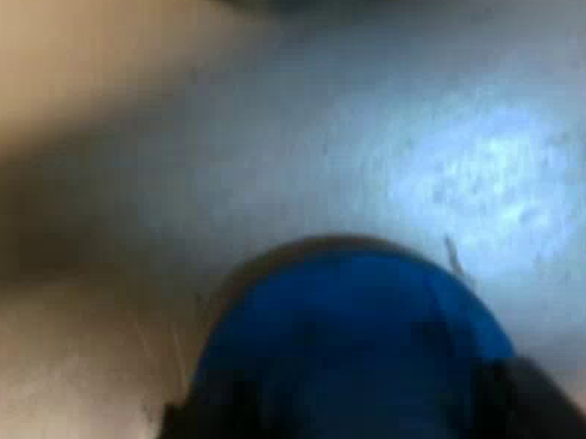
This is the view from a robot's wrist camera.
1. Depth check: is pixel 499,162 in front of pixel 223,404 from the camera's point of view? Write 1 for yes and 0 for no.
0
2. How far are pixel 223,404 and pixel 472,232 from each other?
The vector from pixel 223,404 to pixel 472,232 has a length of 5.8 centimetres.
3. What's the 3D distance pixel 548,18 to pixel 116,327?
distance from pixel 548,18 to pixel 116,327 is roughly 8.3 centimetres
